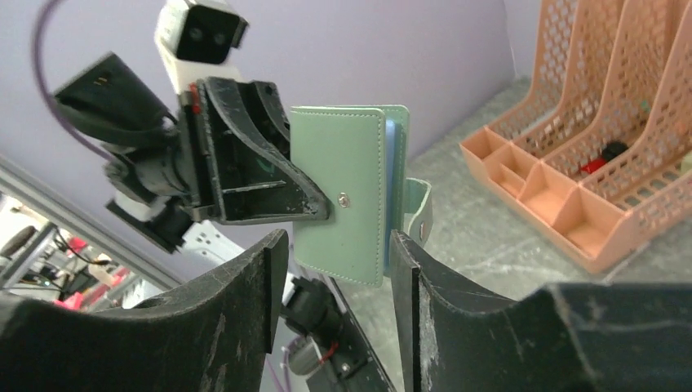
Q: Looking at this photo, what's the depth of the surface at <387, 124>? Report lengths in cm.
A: Approximately 19.3 cm
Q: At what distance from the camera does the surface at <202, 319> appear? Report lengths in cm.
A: Approximately 6.5 cm
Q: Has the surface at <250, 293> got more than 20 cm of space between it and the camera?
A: No
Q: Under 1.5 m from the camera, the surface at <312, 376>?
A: Yes
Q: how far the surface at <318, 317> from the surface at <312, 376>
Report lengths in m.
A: Approximately 0.128 m
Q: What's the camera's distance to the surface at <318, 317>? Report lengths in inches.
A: Approximately 23.1 in
